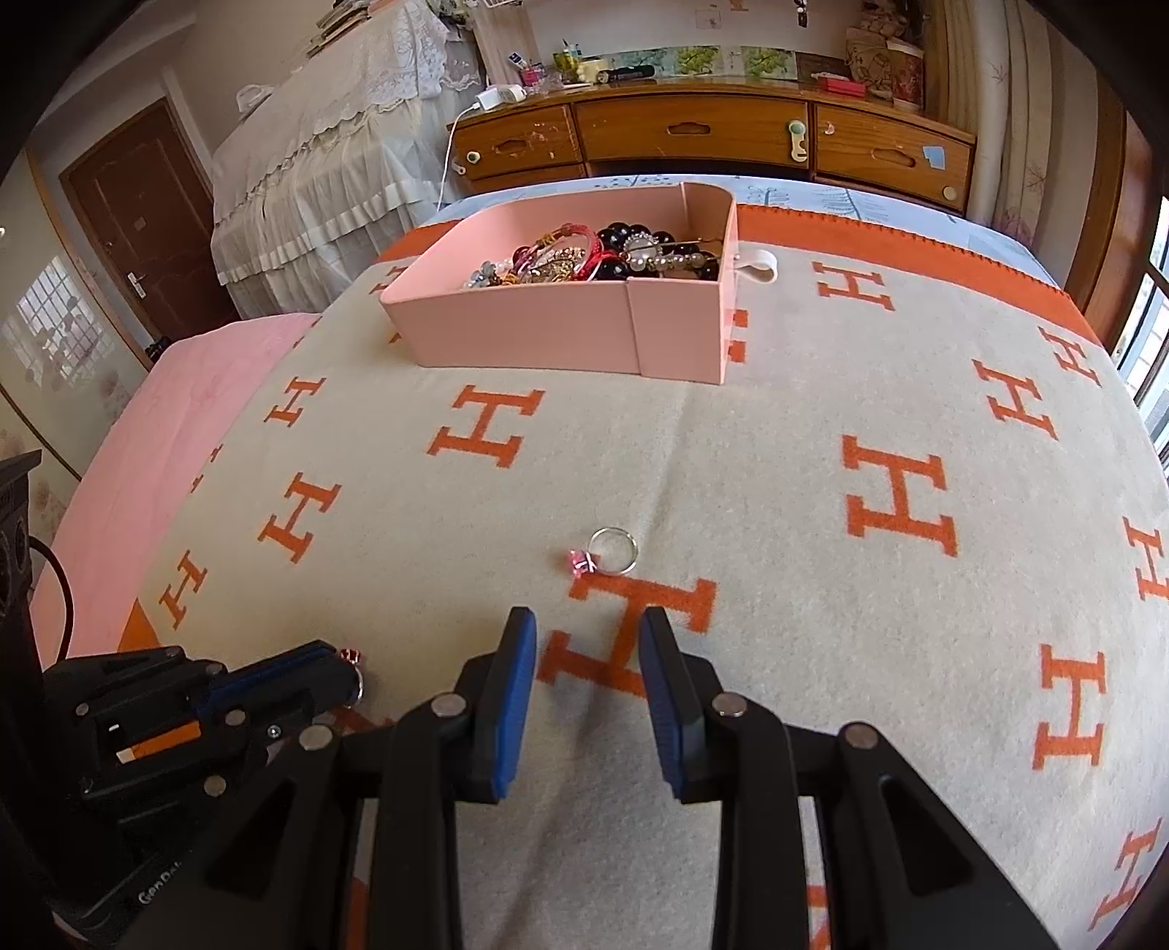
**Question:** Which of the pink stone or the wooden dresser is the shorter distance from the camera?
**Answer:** the pink stone

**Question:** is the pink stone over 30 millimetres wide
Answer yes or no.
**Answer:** no

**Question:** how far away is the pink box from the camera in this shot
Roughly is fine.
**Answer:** 183 millimetres

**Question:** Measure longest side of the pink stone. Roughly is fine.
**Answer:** 22 millimetres

